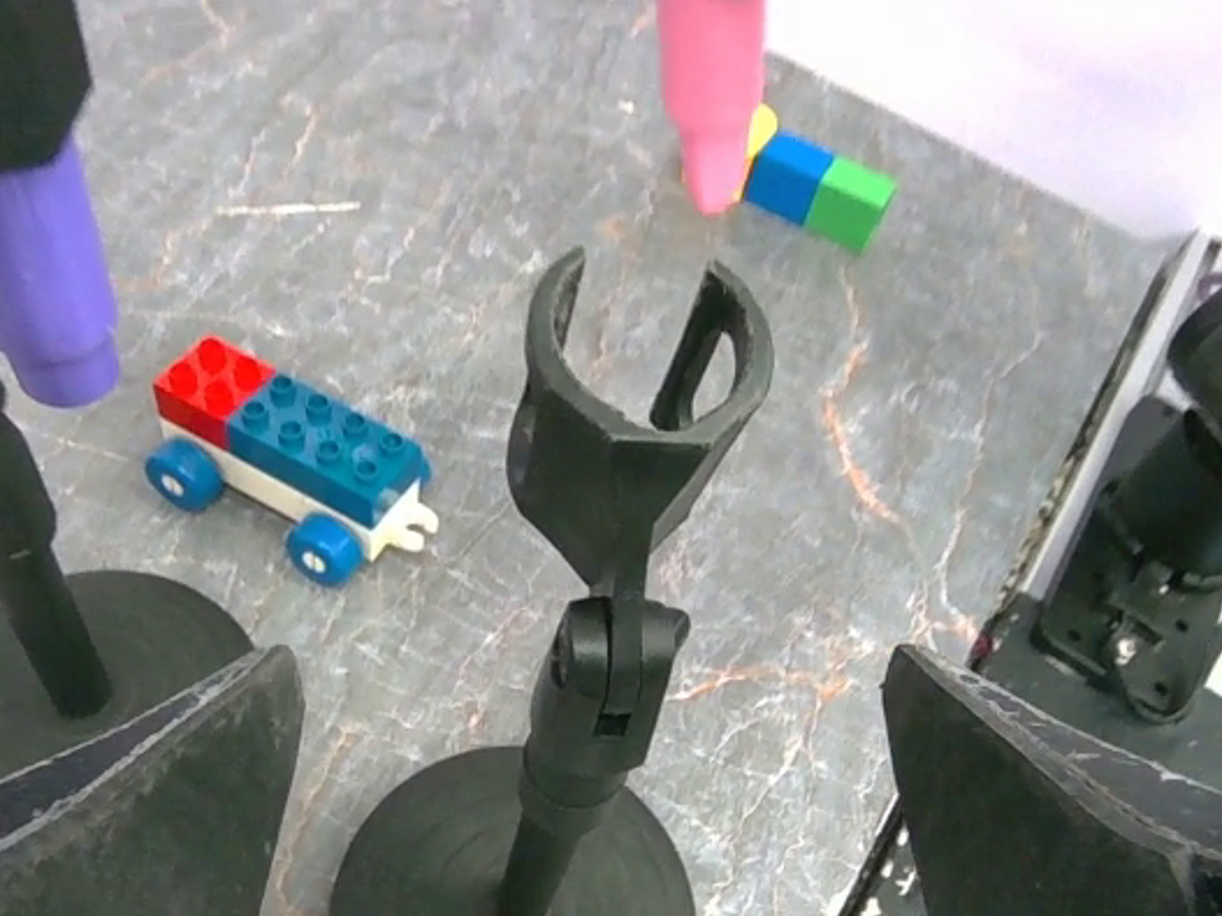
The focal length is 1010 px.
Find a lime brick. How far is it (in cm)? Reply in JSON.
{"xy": [854, 195], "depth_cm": 55.1}
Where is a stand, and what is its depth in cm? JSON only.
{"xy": [513, 893], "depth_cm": 28.2}
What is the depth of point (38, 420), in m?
0.399
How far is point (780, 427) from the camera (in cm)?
47.7
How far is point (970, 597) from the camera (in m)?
0.438
